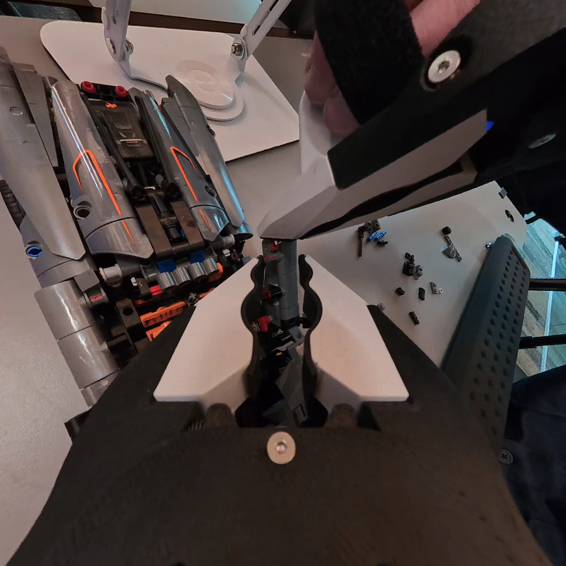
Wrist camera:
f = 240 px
The distance from the camera to the surface at x=491, y=134 comes out to 8.6 centimetres.
The scene depth at the surface at x=411, y=387 is 6.4 centimetres.
In terms of distance to the camera, between the surface at x=397, y=71 and the surface at x=289, y=376 the larger belongs to the surface at x=289, y=376.
Behind the surface at x=388, y=6, at a greater camera distance, sits the surface at x=138, y=107, by 8.4 centimetres.
The z-distance from the camera to the surface at x=20, y=311 is 13.8 centimetres.
The straight-line distance between the surface at x=20, y=311 and the surface at x=138, y=107 is 13.7 centimetres.
